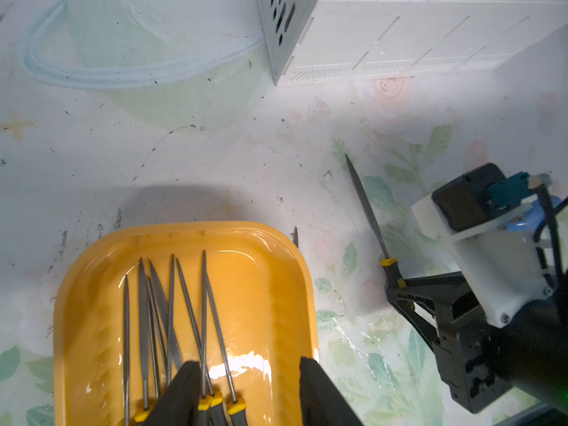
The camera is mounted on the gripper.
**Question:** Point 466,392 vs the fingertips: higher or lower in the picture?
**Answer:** Lower

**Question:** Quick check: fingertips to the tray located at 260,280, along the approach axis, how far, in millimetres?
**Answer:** 124 mm

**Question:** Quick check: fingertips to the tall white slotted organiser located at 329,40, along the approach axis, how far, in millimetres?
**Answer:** 191 mm

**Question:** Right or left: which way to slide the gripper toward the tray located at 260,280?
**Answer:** Right

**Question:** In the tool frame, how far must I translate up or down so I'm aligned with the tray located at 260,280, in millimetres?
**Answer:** Down by 60 mm

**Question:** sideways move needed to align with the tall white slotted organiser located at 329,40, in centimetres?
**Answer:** Right by 6.9 cm

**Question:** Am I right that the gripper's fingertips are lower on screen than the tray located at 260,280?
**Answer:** Yes

